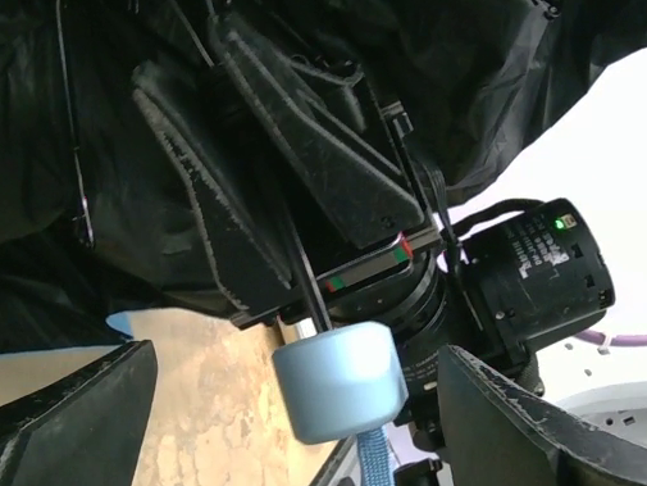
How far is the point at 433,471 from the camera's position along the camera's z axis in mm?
511

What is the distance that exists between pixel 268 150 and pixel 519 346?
16.1 cm

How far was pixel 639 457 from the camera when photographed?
2.96 inches

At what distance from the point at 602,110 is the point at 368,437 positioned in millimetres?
720

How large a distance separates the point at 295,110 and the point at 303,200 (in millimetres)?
34

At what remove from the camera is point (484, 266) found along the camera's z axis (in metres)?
0.25

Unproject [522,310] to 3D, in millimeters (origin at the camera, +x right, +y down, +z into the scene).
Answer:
(89, 31, 248)

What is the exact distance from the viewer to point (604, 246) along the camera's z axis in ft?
2.40

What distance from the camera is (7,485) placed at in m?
0.08

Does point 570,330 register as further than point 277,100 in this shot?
Yes

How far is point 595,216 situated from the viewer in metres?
0.73

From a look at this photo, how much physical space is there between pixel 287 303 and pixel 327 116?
64mm

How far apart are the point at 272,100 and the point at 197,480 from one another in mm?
393

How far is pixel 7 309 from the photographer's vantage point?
1.151 feet

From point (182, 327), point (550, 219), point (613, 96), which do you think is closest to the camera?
point (550, 219)

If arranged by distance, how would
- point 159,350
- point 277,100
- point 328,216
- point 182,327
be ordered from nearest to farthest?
point 277,100, point 328,216, point 159,350, point 182,327

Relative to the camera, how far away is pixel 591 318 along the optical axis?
0.824ft

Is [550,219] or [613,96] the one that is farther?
[613,96]

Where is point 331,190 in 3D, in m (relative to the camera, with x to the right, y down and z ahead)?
(0.002, -0.015, 0.159)

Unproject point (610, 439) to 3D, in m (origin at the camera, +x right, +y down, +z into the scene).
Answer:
(0.044, 0.030, 0.084)

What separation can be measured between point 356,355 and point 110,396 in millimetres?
54

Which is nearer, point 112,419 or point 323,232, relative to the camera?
point 112,419

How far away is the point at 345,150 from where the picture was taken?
0.504 ft
